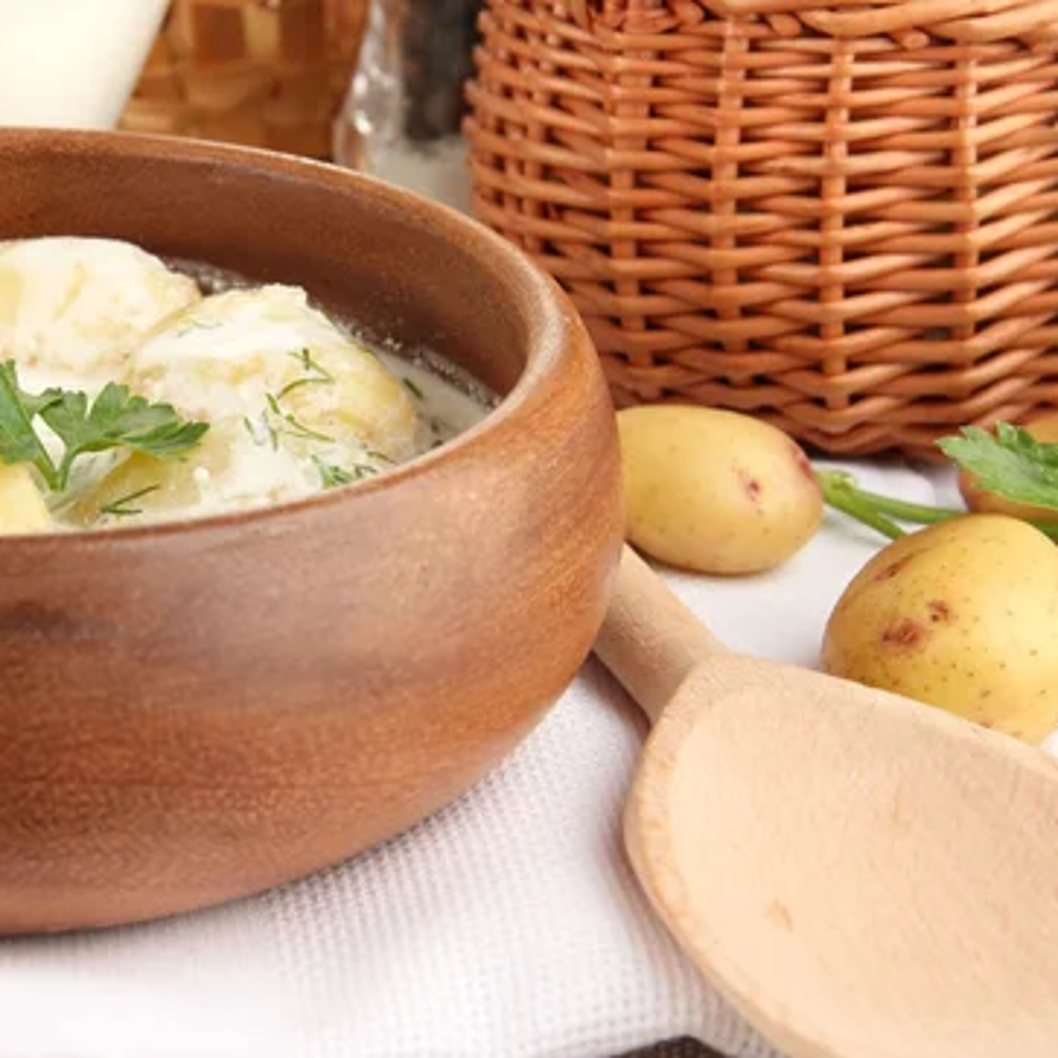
The camera is separated from the parsley sprig @ (18,412) by 0.517 metres.
The small new potato @ (969,625) and the point at (837,292) differ in depth, and the closer of them is the small new potato @ (969,625).
Relative to the camera, the spoon handle @ (651,636) sits at a depth of 0.560 metres.
From the lens, the point at (327,942) is about 0.498 metres away.
